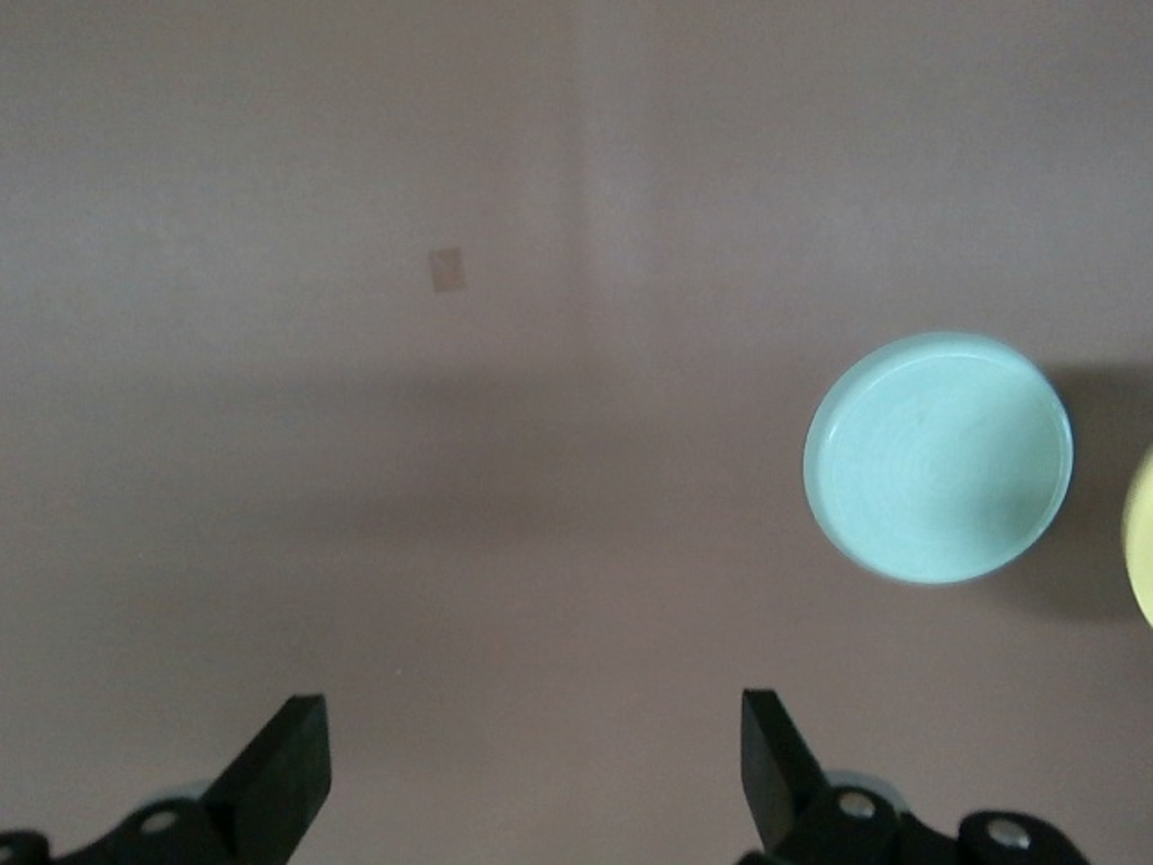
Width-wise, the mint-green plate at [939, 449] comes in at 17.8 cm.
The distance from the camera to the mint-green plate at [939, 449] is 47.7 cm.
